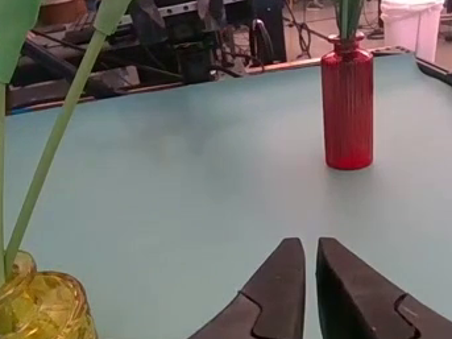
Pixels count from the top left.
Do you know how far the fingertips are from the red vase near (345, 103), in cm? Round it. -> My estimate: 34cm.
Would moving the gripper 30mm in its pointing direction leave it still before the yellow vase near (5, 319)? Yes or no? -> Yes
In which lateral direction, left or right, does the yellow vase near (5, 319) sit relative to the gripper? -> Left, that's it.
